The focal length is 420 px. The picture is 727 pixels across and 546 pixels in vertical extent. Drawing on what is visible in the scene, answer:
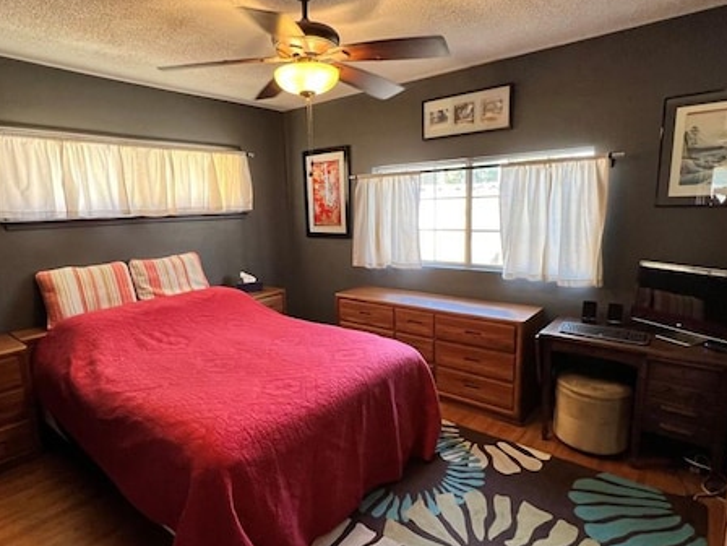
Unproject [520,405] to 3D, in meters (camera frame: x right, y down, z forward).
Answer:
(1.04, 0.89, 2.85)

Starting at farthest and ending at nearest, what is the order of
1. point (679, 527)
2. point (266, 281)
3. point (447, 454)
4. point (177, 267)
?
point (266, 281) > point (177, 267) > point (447, 454) > point (679, 527)

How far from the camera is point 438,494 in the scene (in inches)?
85.9

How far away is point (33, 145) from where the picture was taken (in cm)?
265

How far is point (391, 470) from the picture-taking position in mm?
2224

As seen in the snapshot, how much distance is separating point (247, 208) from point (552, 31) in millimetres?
2774

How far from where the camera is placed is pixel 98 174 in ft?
9.66

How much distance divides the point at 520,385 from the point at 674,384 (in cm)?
83

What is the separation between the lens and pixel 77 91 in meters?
2.88

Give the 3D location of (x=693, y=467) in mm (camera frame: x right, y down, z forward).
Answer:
(1795, 1060, 2374)

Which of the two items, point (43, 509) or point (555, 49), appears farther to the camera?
point (555, 49)

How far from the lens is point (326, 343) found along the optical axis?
2.46m

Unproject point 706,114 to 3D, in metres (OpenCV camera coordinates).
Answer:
(1.87, -0.86, 2.39)

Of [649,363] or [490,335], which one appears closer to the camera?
[649,363]

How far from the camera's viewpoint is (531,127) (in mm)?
2993

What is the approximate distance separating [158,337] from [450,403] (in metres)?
2.11

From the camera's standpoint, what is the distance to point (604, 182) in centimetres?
269

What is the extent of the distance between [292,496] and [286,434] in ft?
0.82

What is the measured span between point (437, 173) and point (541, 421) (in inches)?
79.0

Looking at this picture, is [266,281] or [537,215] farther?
[266,281]

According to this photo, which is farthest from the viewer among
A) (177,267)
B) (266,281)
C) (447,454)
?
(266,281)

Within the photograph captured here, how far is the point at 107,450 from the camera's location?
1815 millimetres

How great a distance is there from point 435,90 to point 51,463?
3673 millimetres
